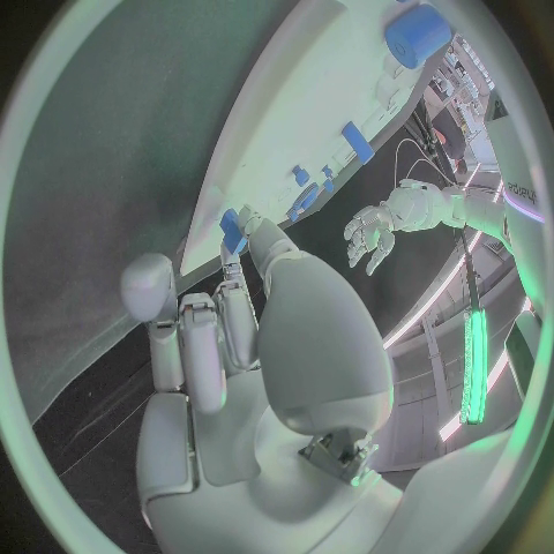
Input: Is pixel (334, 260) in excess of 300 cm from the lens?
Output: no
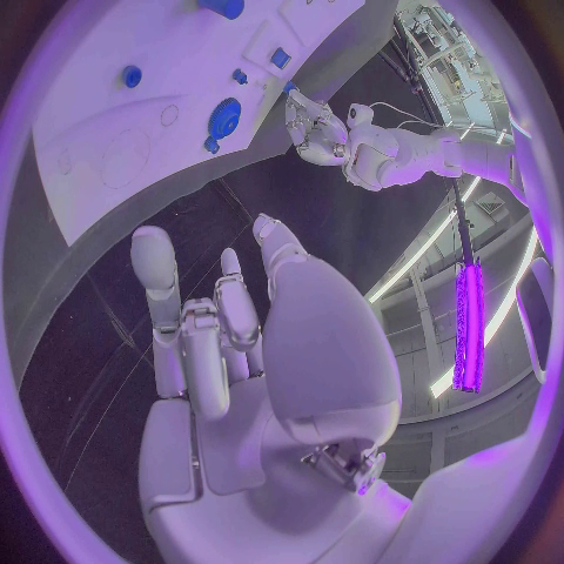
Input: Is pixel (375, 306) in excess of 100 cm from the lens?
Output: yes
